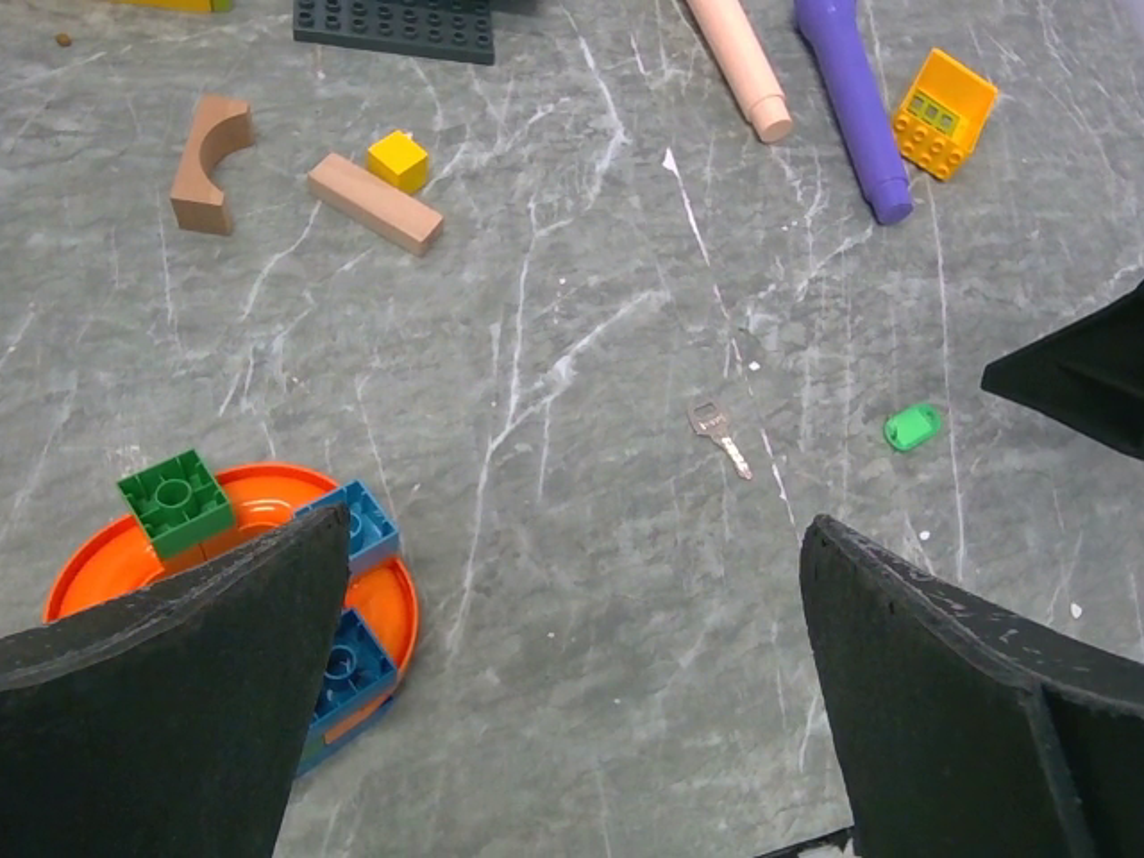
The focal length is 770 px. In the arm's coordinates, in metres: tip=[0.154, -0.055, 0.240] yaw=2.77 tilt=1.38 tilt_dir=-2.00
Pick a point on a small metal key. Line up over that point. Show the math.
Small metal key: pixel (710, 424)
Spot straight below the gripper: (443, 700)
Error right in the picture: about 0.136 m
Error up in the picture: about 0.159 m
Picture right, in the arm's axes = (cos(yaw), sin(yaw)) = (cos(2.77), sin(2.77)) = (-0.932, 0.363)
Picture up, in the arm's axes = (-sin(yaw), cos(yaw)) = (-0.363, -0.932)
Move = error right * picture right + error up * picture up = 0.136 * (-0.932, 0.363) + 0.159 * (-0.363, -0.932) = (-0.184, -0.099) m
Goal = tip + move = (0.154, -0.055) + (-0.184, -0.099) = (-0.030, -0.154) m
Length of the move = sqrt((-0.184)^2 + (-0.099)^2) = 0.209 m
Lined up before moving (within 0.02 m)? 0.209 >= 0.02, so no
